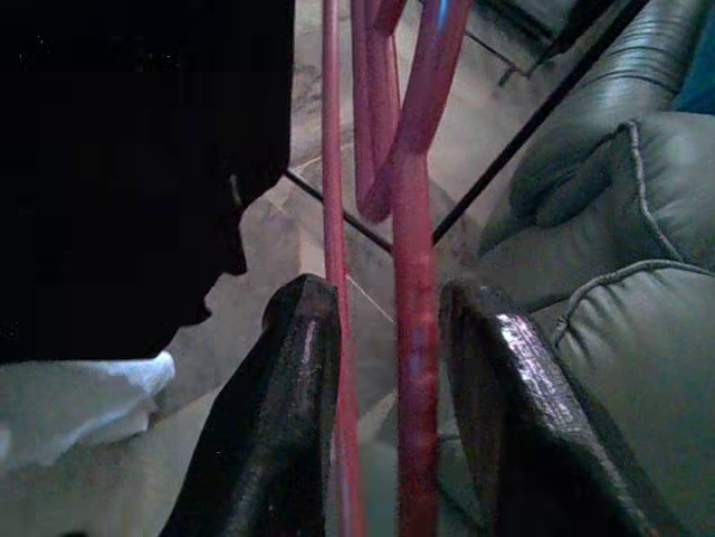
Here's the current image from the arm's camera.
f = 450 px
### Is distance camera to the surface at 571,17 smaller than 21 in?
(A) Yes
(B) No
B

### What's the distance from my viewpoint to the surface at 411,184?
(A) 6 in
(B) 13 in
(C) 9 in
(D) 4 in
D

### Which of the two, the surface at 506,87 or the surface at 602,159, is further from the camera?
(A) the surface at 602,159
(B) the surface at 506,87
B

### Which of these is closer to the viewer: the surface at 667,402 or the surface at 694,208?
(A) the surface at 667,402
(B) the surface at 694,208
A

### Kindly provide the distance between the surface at 667,402 and the surface at 411,184.
(A) 10 in
(B) 3 in
(C) 5 in
A

